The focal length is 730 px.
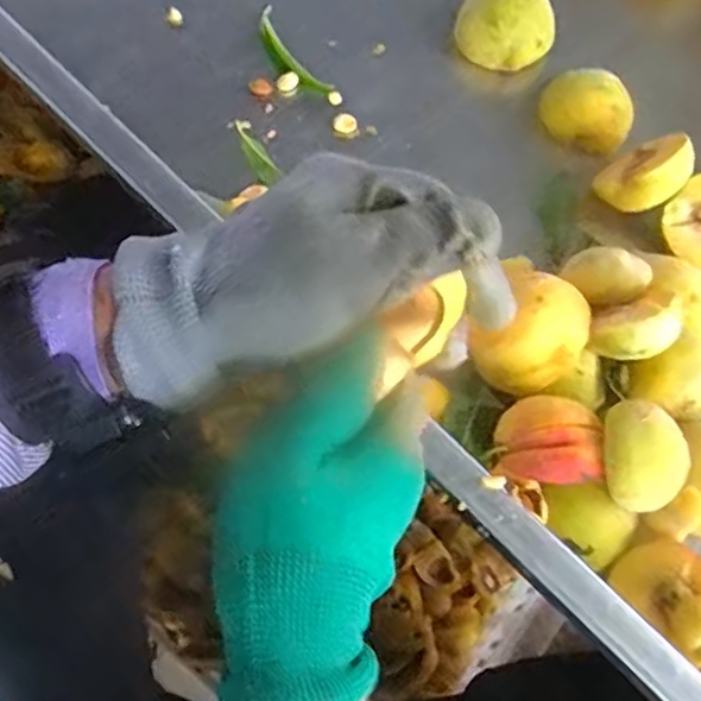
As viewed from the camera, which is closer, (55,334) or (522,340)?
(55,334)

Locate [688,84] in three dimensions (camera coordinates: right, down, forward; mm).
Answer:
(258, -203, 561)

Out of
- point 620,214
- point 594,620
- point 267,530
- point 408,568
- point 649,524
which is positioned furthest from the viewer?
point 408,568

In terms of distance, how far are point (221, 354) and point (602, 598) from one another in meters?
0.213

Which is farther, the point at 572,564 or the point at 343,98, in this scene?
the point at 343,98

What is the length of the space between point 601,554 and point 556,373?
0.096 m

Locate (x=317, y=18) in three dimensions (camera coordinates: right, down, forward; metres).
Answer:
(-0.024, -0.238, 0.526)

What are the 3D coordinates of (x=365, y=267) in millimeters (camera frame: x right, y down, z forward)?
(5, -27, 236)

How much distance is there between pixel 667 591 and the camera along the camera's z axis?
1.199 feet

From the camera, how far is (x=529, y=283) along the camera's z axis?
39.4cm

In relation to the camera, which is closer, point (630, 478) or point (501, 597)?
point (630, 478)

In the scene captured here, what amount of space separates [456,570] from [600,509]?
252 millimetres

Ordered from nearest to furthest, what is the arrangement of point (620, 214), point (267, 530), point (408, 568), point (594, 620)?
point (267, 530), point (594, 620), point (620, 214), point (408, 568)

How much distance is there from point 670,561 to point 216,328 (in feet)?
0.870

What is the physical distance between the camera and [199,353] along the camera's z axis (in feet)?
0.850

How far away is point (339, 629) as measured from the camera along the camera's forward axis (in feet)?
0.760

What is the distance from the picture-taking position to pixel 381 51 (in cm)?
51.8

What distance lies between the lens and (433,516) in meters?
0.653

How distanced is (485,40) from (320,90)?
0.396ft

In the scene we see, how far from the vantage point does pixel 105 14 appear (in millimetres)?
509

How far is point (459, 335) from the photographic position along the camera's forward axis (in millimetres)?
303

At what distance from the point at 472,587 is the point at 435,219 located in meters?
0.445

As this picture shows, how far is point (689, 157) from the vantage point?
1.471 feet
